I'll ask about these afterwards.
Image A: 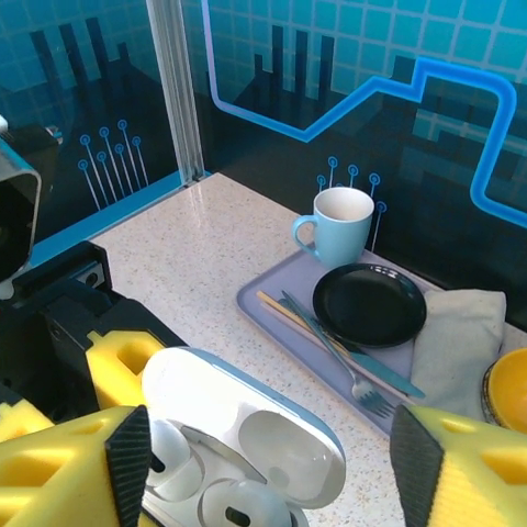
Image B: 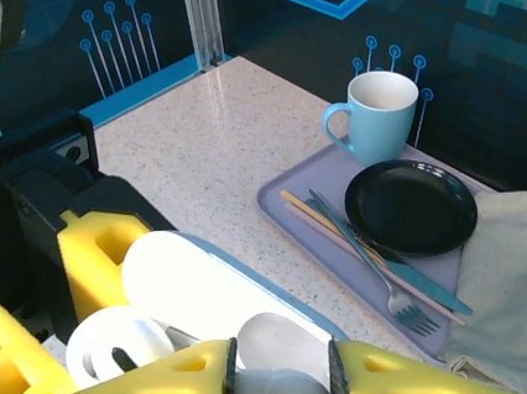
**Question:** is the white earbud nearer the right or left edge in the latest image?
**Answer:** Left

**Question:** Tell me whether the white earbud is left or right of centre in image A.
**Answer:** Left

